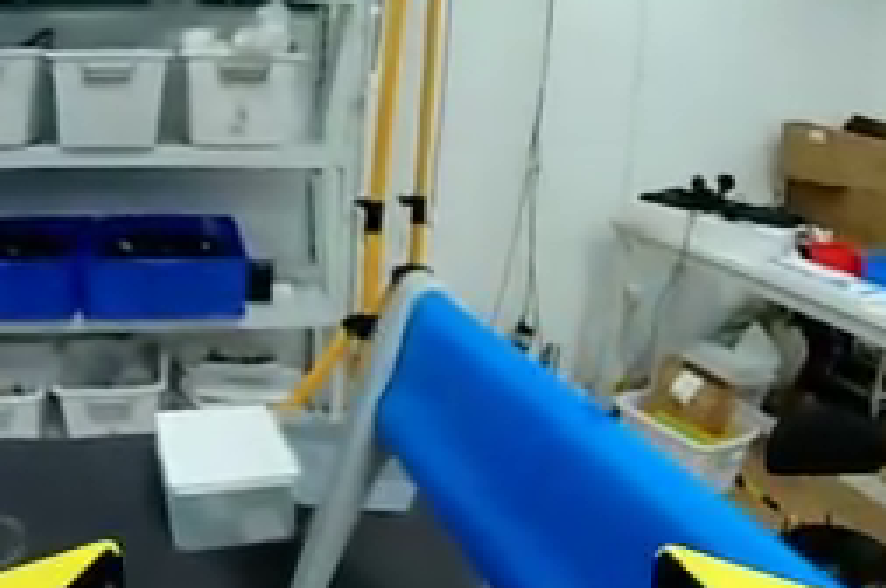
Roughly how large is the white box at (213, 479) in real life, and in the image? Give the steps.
Actual size ~ 10.0 cm
Opposite edges: (167, 482), (296, 474)
Size in pixels = sqrt((296 - 167)**2 + (482 - 474)**2) = 129 px
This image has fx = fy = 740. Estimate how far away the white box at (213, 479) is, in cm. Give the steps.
Depth = focal length * actual size / size in pixels = 740 * 10.0 / 129 = 57.4 cm
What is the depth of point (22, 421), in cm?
175.2
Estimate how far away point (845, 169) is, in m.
2.704
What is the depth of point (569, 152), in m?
2.681
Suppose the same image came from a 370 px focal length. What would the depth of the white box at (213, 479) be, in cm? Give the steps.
Depth = focal length * actual size / size in pixels = 370 * 10.0 / 129 = 28.7 cm
